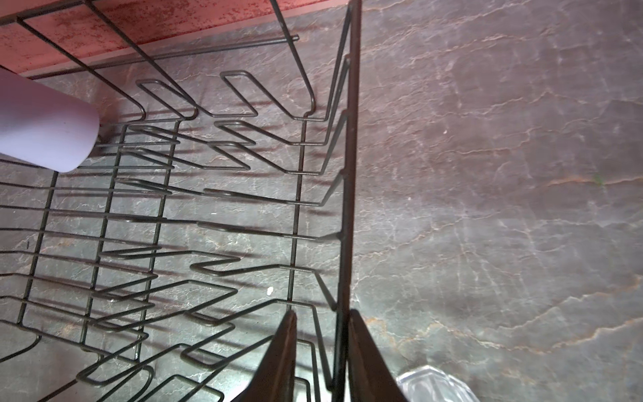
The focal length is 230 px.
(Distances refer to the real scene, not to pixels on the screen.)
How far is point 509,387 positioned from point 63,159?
0.447 metres

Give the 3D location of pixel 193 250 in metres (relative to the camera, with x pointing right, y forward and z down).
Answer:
(-0.132, 0.240, 0.055)

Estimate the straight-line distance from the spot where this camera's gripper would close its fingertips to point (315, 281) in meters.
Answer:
0.112

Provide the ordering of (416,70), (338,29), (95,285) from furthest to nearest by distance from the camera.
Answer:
(95,285) > (338,29) > (416,70)

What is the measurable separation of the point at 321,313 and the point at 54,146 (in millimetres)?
311

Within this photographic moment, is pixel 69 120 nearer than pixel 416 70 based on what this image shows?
No

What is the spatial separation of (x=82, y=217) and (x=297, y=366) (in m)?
0.323

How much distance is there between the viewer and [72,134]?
0.241 meters

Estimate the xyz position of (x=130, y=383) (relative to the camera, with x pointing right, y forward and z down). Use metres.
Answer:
(-0.196, 0.235, 0.184)

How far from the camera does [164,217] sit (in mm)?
256

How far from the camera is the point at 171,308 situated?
0.237 m

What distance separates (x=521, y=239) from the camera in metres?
0.170

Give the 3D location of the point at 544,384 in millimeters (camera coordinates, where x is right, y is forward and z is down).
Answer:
(155, 154, 121)

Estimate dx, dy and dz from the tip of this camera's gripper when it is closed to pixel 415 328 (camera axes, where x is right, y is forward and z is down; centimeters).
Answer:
(7.9, 8.4, 4.8)

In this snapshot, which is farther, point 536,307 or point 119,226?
point 119,226

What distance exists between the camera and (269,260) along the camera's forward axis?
21.8 centimetres

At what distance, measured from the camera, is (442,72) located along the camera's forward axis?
0.669ft

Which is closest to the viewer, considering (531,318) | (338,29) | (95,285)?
(531,318)

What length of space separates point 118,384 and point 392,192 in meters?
0.338

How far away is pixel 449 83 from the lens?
201mm

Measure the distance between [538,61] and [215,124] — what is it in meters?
0.306

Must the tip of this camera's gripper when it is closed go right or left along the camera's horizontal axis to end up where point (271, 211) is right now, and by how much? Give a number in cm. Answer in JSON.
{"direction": "left", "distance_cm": 4.5}

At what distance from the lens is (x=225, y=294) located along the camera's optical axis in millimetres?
224

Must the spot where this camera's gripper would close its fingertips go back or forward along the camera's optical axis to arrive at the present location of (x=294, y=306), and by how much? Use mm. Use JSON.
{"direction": "forward", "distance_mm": 111}

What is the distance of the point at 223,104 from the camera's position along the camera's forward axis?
0.261 meters

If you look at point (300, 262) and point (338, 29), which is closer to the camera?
point (300, 262)

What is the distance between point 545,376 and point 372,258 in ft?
0.438
